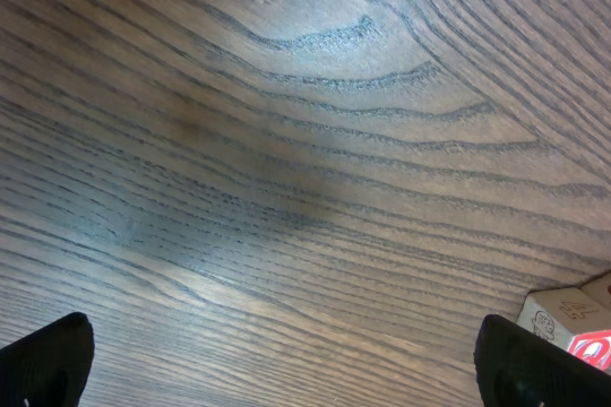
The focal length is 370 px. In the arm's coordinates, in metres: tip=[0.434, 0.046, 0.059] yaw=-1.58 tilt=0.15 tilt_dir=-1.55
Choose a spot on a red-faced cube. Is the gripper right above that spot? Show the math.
Red-faced cube: pixel (562, 315)
Where the gripper would land: (253, 216)
Error right in the picture ≈ 0.154 m
Error up in the picture ≈ -0.057 m
Picture right, in the arm's axes = (cos(yaw), sin(yaw)) = (cos(-1.58), sin(-1.58)) = (-0.009, -1.000)
Picture up, in the arm's axes = (-sin(yaw), cos(yaw)) = (1.000, -0.009)
Move = error right * picture right + error up * picture up = 0.154 * (-0.009, -1.000) + (-0.057) * (1.000, -0.009) = (-0.058, -0.153) m
New position = tip + move = (0.434, 0.046) + (-0.058, -0.153) = (0.376, -0.107) m
Length of the move = sqrt((-0.058)^2 + (-0.153)^2) = 0.164 m
Lined up (within 0.02 m)? 0.164 >= 0.02, so no
